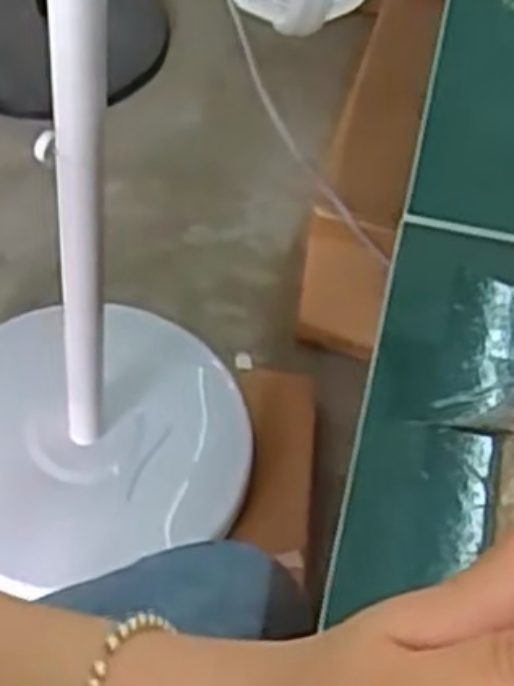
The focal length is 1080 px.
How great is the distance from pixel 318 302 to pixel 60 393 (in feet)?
1.075

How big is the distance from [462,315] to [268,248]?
940mm

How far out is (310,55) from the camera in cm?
161.9

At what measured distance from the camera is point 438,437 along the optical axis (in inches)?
20.60

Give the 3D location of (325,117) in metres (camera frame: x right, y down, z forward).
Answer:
(0.104, -0.345, 1.643)

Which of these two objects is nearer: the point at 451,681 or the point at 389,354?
the point at 451,681

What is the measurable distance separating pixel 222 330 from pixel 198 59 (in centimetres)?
45.6

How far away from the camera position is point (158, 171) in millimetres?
1590

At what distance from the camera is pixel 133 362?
128.5 cm

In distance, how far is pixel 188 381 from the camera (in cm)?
130.5

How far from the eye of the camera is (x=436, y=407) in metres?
0.528

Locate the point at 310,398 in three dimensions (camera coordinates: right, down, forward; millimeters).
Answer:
(66, 67, 1339)

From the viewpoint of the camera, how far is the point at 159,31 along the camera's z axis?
63.57 inches

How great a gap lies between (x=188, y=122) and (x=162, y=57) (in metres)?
0.115

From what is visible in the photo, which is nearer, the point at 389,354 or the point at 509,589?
the point at 509,589

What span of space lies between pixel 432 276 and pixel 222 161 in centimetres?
103.6

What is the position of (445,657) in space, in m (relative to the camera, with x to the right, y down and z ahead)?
(0.046, 0.077, 0.268)

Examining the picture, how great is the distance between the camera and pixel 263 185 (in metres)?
1.538

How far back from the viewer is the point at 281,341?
141.3 centimetres

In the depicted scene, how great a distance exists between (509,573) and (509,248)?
0.319 meters
